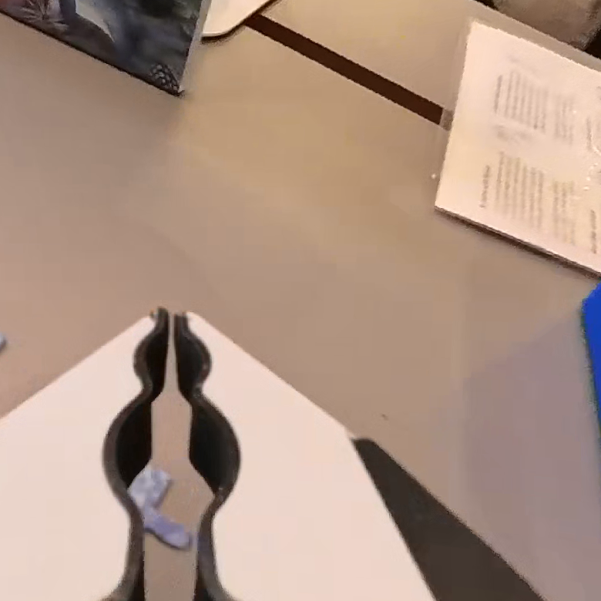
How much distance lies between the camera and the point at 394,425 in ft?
0.798

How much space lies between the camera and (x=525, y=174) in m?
0.385

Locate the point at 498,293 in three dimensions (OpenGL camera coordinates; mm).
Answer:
(86, 0, -314)

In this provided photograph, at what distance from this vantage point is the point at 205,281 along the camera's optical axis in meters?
0.257

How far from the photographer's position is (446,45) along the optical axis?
462 millimetres

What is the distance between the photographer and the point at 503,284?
1.051 ft

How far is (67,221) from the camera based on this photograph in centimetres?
25.1

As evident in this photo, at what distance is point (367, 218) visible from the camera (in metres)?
0.319

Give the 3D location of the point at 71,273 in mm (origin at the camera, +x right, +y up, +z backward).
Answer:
(-92, 10, -234)

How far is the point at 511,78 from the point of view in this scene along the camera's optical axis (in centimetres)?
45.4

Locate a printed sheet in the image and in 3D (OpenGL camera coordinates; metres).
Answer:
[572,146], at (0.152, 0.086, -0.423)
